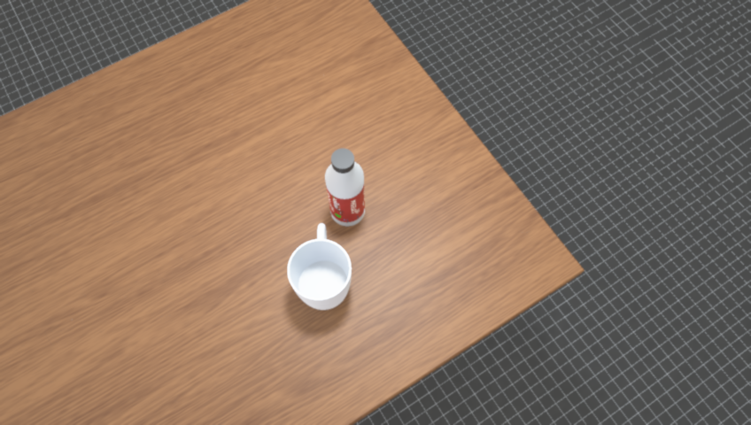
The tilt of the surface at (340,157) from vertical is 90 deg.
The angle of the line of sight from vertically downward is 23 deg.
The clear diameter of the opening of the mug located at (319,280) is 82 mm.
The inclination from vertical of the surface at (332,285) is 90 deg.
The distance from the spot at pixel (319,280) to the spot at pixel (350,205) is 120 mm.
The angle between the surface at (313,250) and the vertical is 3 deg.
